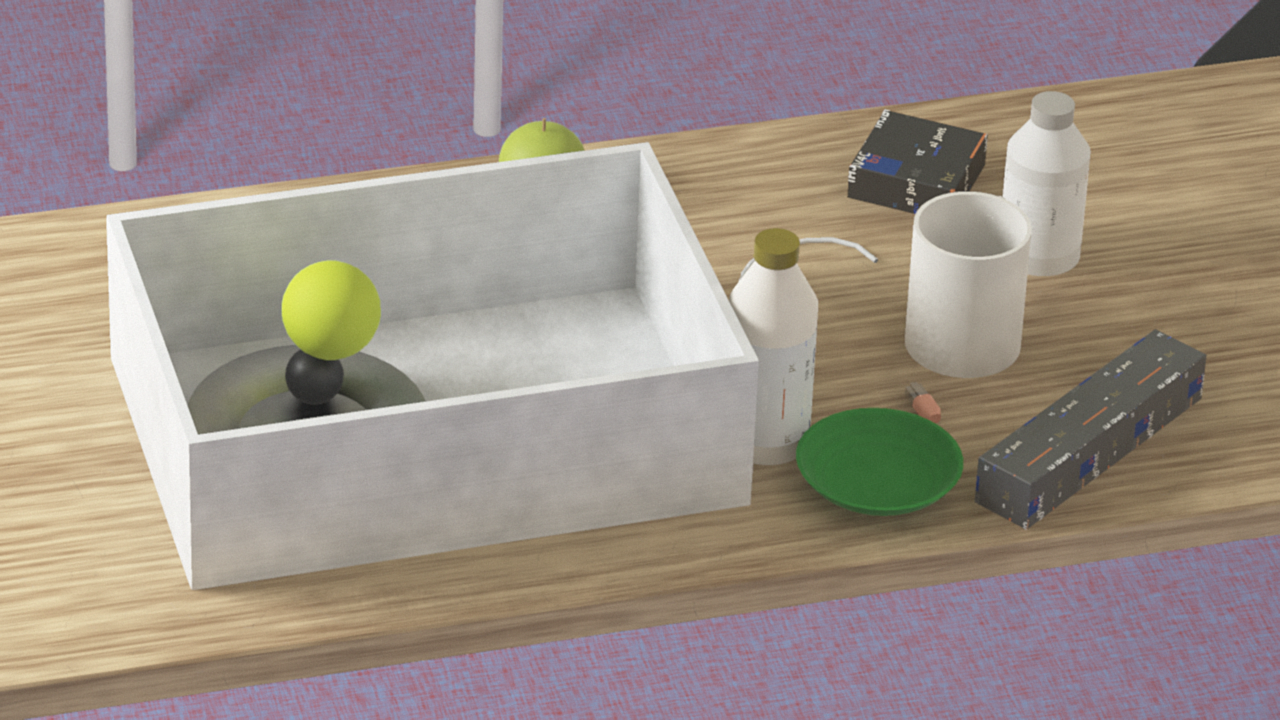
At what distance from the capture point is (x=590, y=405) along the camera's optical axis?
11.435 ft

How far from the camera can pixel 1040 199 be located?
375.8 centimetres

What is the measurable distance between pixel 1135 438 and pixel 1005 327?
0.124m

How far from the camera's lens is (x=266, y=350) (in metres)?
3.663

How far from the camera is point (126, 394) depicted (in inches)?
143.23

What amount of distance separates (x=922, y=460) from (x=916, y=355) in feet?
0.398

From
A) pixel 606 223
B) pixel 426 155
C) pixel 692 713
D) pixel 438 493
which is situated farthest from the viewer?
pixel 426 155

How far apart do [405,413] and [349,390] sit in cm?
20.6

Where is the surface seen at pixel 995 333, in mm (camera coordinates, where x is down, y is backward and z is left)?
(-18, -3679, -244)

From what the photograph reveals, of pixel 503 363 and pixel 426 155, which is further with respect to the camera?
pixel 426 155

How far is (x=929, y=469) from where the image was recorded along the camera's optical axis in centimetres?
360.1

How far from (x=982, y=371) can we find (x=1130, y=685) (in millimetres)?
1235

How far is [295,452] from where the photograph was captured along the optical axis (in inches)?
135.43

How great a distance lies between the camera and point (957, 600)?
195.57 inches

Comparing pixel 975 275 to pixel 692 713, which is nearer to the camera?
pixel 975 275

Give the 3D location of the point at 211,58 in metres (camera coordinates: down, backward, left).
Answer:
(-0.318, -5.656, 0.452)

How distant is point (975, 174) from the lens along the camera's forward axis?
388.2 cm

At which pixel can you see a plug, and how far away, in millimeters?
[923,402], 3653 millimeters
